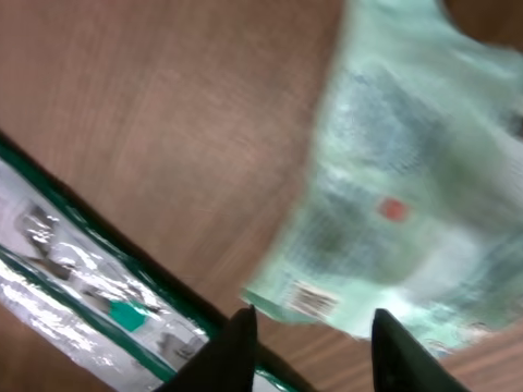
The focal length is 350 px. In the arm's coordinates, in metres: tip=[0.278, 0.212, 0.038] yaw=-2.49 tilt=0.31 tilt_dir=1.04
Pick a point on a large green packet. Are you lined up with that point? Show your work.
Large green packet: pixel (93, 298)
Where the gripper would land: (331, 275)
Gap right in the picture ≈ -0.144 m
Gap up in the picture ≈ -0.076 m
Picture right, in the arm's axes = (cos(yaw), sin(yaw)) = (cos(-2.49), sin(-2.49)) = (-0.795, -0.606)
Picture up, in the arm's axes = (-sin(yaw), cos(yaw)) = (0.606, -0.795)
Move = gap right * picture right + gap up * picture up = -0.144 * (-0.795, -0.606) + (-0.076) * (0.606, -0.795) = (0.068, 0.148) m
Goal = tip + move = (0.278, 0.212) + (0.068, 0.148) = (0.346, 0.360) m
Distance to move = sqrt(0.068^2 + 0.148^2) = 0.163 m
Lined up (within 0.02 m)? 0.163 >= 0.02, so no
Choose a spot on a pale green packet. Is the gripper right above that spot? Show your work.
Pale green packet: pixel (487, 181)
Where the gripper would land: (331, 275)
Gap right in the picture ≈ 0.038 m
Gap up in the picture ≈ 0.035 m
Picture right, in the arm's axes = (cos(yaw), sin(yaw)) = (cos(-2.49), sin(-2.49)) = (-0.795, -0.606)
Picture up, in the arm's axes = (-sin(yaw), cos(yaw)) = (0.606, -0.795)
Move = gap right * picture right + gap up * picture up = 0.038 * (-0.795, -0.606) + 0.035 * (0.606, -0.795) = (-0.009, -0.051) m
Goal = tip + move = (0.278, 0.212) + (-0.009, -0.051) = (0.269, 0.161) m
Distance to move = sqrt((-0.009)^2 + (-0.051)^2) = 0.052 m
Lined up (within 0.02 m)? 0.052 >= 0.02, so no
